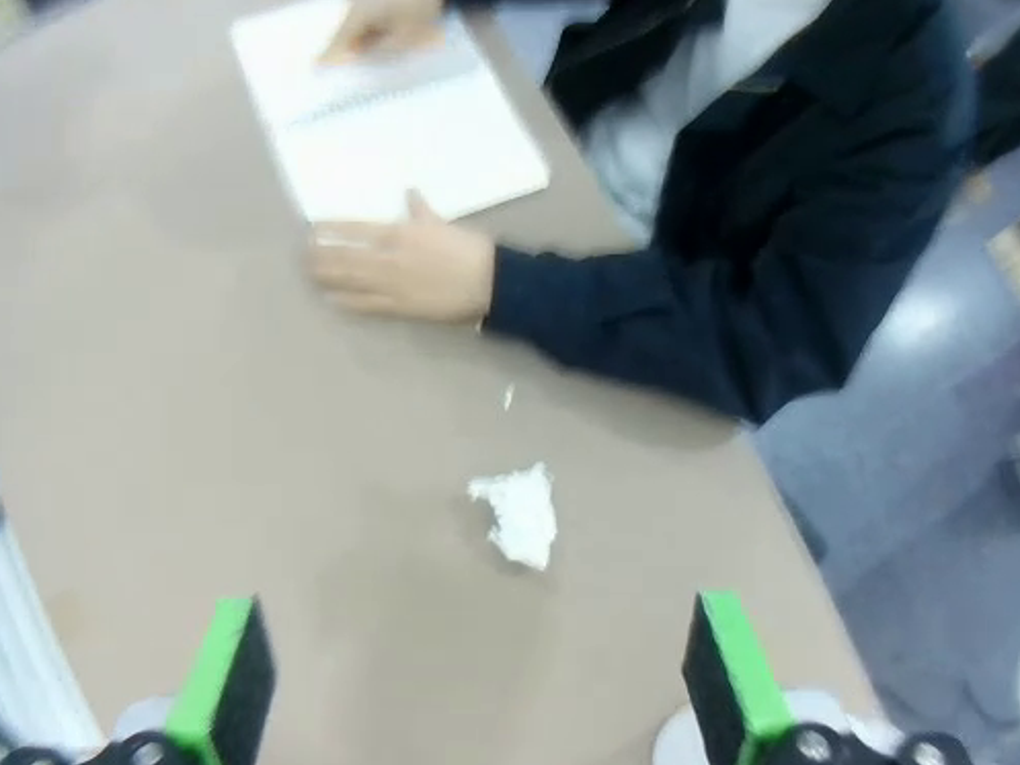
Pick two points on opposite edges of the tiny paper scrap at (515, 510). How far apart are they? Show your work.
True size ≈ 7.5 cm
Edge pixels: (506, 473), (529, 567)
Size in the image = √((529 − 506)² + (567 − 473)²) = 97 px
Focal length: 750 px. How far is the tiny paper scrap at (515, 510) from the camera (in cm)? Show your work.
Distance = focal length × true size / size in the image = 750 × 7.5 / 97 = 58.0 cm
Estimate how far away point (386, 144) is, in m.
0.620
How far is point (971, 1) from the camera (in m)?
2.108
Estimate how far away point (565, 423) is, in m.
0.604
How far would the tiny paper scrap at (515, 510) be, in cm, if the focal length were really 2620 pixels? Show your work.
Distance = focal length × true size / size in the image = 2620 × 7.5 / 97 = 202.6 cm
